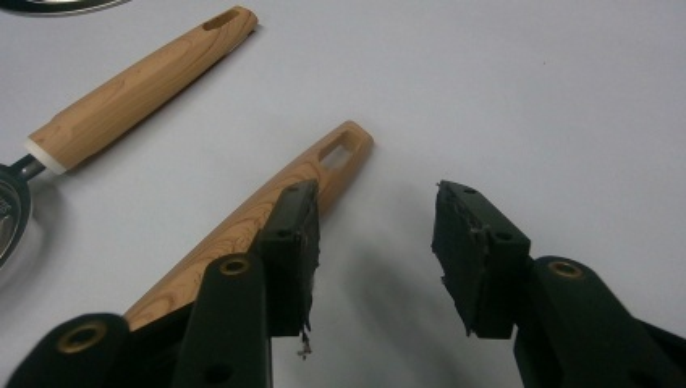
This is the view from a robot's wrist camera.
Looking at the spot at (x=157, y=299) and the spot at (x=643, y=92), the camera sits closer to the spot at (x=157, y=299).
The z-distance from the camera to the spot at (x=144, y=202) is 15cm.
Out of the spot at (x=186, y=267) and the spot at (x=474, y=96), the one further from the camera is the spot at (x=474, y=96).
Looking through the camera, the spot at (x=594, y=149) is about 15cm away.
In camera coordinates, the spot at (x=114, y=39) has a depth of 20cm.
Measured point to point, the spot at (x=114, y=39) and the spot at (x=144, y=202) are 12cm apart.
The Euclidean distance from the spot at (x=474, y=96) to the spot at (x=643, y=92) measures 8cm.
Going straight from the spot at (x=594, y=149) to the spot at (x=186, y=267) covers 17cm.
